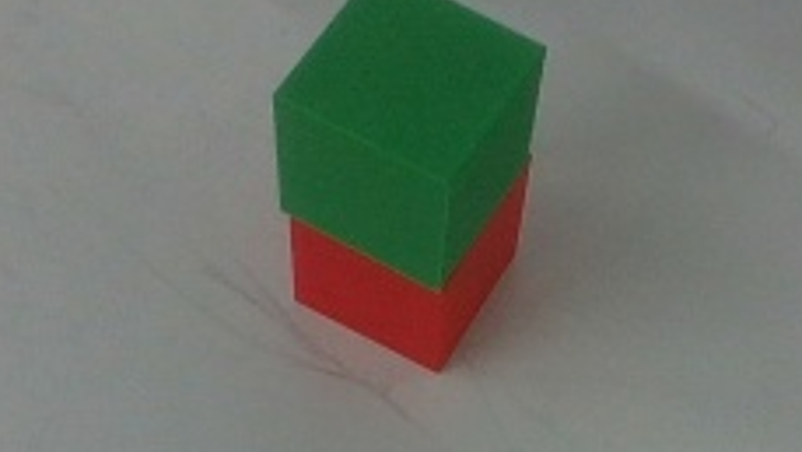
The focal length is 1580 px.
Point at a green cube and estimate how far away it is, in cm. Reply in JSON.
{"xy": [408, 96], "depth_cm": 39.0}
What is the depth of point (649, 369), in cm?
47.3
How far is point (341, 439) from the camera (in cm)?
45.3
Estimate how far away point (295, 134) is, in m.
0.398
